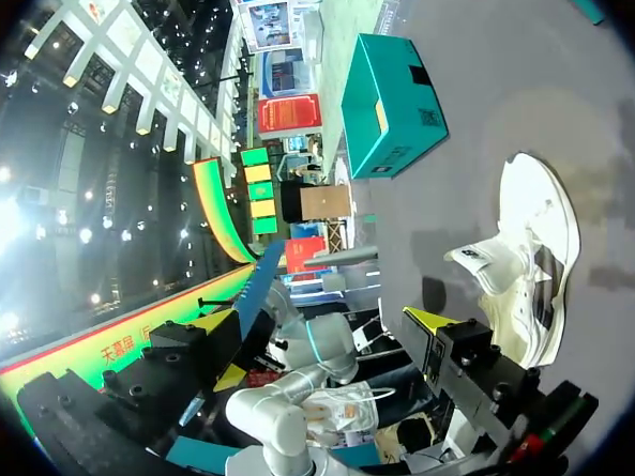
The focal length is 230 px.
real distance the surface at <431, 73> to the surface at <376, 195> - 0.61m
the surface at <171, 76> depth from viewpoint - 4.58m
the surface at <376, 195> camera range - 0.94m
